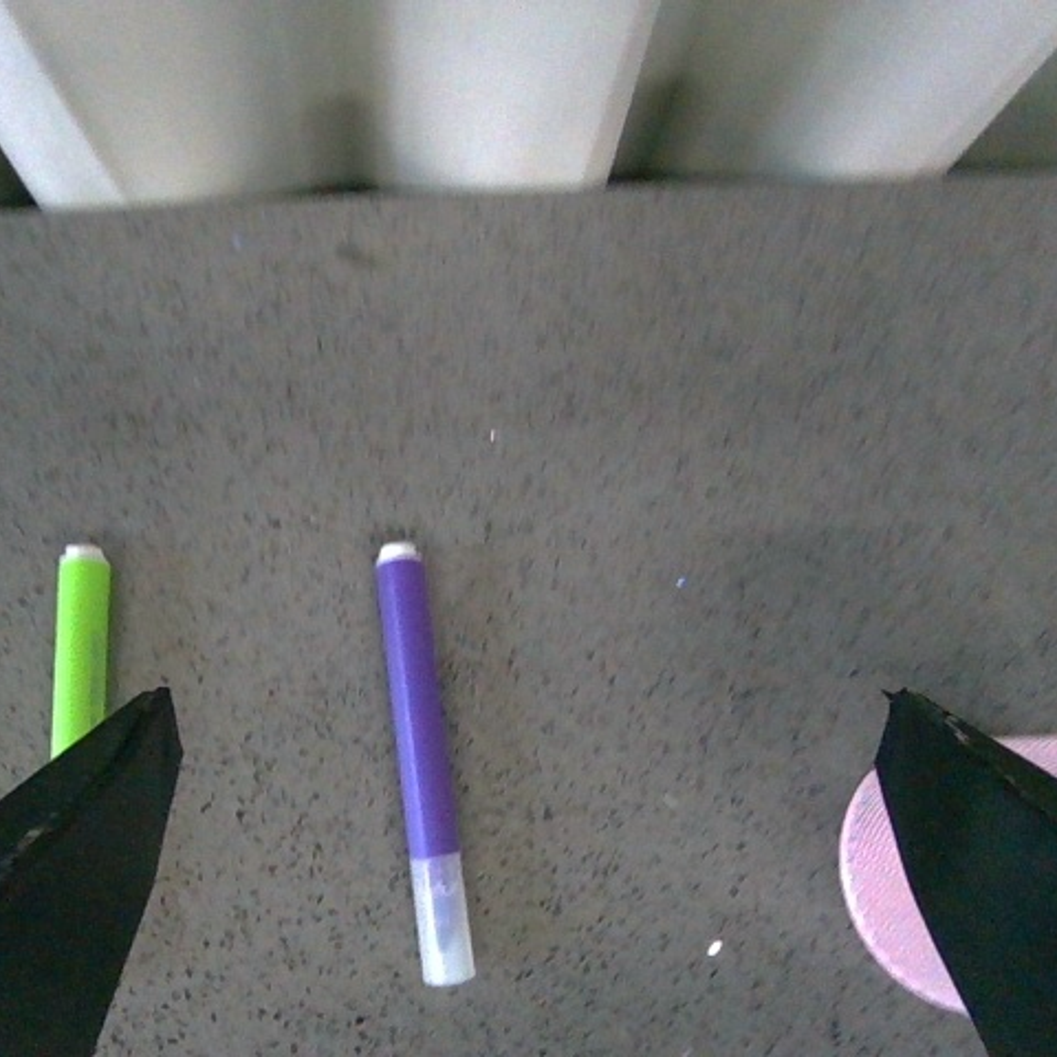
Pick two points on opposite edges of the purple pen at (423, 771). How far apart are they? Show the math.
Physical span ≈ 13.5 cm
Opposite edges: (395, 542), (450, 986)
Span in the image = √((450 − 395)² + (986 − 542)²) = 447 px
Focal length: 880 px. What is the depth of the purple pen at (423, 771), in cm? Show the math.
Distance from the camera = focal length × physical span / span in the image = 880 × 13.5 / 447 = 26.6 cm
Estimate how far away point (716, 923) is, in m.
0.270
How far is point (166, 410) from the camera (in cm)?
31.0
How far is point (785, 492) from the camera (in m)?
0.311
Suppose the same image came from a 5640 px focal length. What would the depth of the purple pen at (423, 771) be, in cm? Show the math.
Distance from the camera = focal length × physical span / span in the image = 5640 × 13.5 / 447 = 170.3 cm
